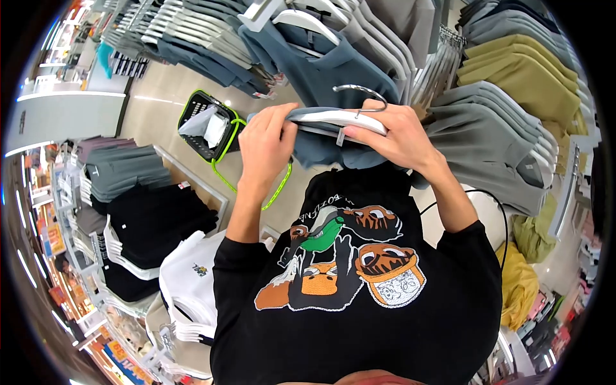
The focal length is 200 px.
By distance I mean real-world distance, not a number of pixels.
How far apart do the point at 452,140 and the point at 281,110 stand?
549mm

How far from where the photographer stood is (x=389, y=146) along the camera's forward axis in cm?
24.6

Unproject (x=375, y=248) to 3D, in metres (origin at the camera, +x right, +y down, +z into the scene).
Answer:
(0.102, 0.082, 0.270)

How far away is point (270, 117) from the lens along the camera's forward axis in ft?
0.910

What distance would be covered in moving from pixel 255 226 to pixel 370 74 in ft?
1.236

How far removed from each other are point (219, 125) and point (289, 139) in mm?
1141

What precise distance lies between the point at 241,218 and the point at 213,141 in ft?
3.730

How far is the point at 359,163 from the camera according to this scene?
1.174 ft

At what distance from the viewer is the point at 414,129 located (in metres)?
0.219

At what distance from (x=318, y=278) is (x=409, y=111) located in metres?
0.253

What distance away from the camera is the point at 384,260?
238 millimetres

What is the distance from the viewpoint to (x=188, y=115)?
1169 millimetres

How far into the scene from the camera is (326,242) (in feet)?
1.053

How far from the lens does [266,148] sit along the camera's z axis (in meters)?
0.273

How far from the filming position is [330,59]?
0.327 meters

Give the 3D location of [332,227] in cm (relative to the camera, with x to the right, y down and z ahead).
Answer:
(4.5, 6.2, 33.8)

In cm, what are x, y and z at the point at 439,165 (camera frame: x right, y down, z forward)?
(19.6, -3.9, 24.0)
